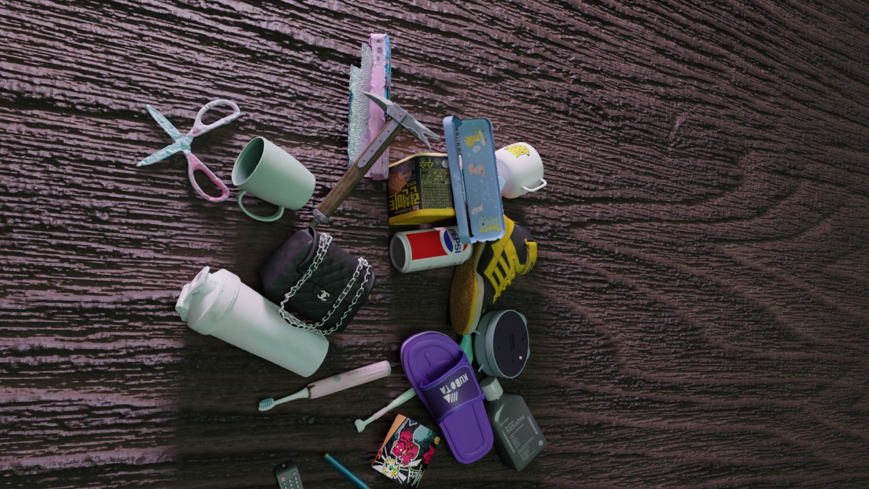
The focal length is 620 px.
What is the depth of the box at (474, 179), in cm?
103.1
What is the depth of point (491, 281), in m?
1.089
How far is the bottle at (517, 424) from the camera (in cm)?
116.1
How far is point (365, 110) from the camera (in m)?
0.995
